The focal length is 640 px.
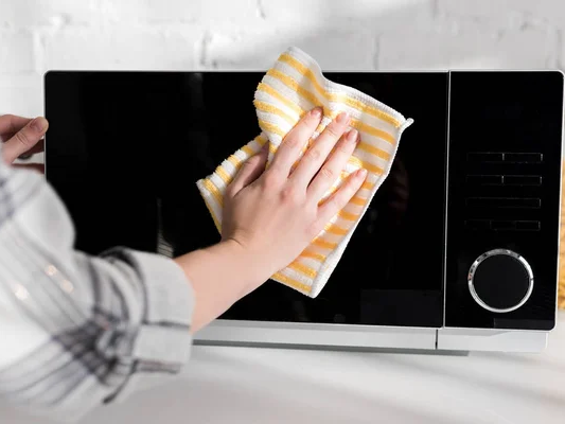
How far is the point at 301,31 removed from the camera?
0.95 metres

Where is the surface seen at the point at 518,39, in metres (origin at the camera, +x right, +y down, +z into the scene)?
(0.34, -0.25, 0.93)

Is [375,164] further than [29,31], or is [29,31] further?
[29,31]

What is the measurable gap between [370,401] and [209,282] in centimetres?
21

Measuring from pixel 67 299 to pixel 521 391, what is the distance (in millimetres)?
456

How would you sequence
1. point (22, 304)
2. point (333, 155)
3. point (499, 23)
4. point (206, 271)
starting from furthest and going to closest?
point (499, 23)
point (333, 155)
point (206, 271)
point (22, 304)

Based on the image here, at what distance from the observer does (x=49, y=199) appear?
351 millimetres

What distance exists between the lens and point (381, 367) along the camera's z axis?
68 cm

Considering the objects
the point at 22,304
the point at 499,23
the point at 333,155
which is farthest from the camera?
the point at 499,23

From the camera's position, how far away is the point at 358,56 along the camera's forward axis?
0.94 m

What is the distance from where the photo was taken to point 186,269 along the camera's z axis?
48cm

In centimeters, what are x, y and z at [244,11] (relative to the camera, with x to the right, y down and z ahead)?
(-6, -30, 95)

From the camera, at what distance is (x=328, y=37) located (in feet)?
3.10

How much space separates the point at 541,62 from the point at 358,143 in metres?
0.45

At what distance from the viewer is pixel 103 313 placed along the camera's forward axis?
1.18ft

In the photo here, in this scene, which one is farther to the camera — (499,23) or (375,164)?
(499,23)

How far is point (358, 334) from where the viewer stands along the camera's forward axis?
698 mm

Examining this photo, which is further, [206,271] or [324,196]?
[324,196]

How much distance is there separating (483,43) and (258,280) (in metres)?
0.58

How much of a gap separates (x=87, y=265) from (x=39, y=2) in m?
0.76

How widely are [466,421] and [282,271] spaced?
0.22m

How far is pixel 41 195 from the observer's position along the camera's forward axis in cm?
35

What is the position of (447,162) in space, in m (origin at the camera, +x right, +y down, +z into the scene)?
(0.17, -0.05, 0.66)
